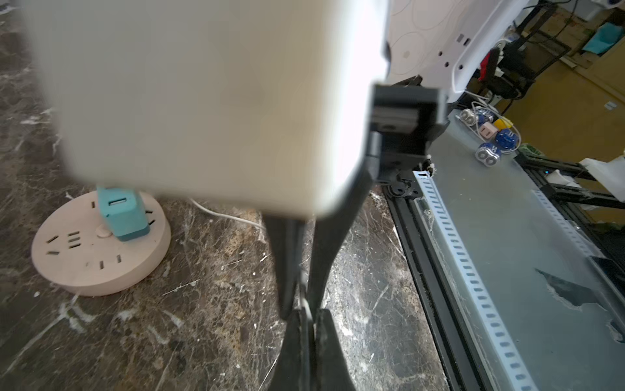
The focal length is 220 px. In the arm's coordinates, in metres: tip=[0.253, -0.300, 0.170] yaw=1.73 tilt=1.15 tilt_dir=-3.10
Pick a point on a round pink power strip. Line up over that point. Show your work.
Round pink power strip: at (96, 265)
Where the gripper would land: (269, 353)
Error right in the picture ≈ -0.166 m
Error up in the picture ≈ 0.057 m
Picture right, in the arm's axes = (cos(yaw), sin(yaw)) = (cos(1.73), sin(1.73)) = (-0.159, 0.987)
Picture up, in the arm's axes = (-sin(yaw), cos(yaw)) = (-0.987, -0.159)
Move = error right · picture right + error up · picture up = -0.166 · (-0.159, 0.987) + 0.057 · (-0.987, -0.159) = (-0.030, -0.173) m
Goal = tip + move = (0.253, -0.300) + (-0.030, -0.173) = (0.223, -0.473) m
Distance to move = √((-0.030)² + (-0.173)²) = 0.176 m
Already lined up (within 0.02 m)? 0.176 ≥ 0.02, so no
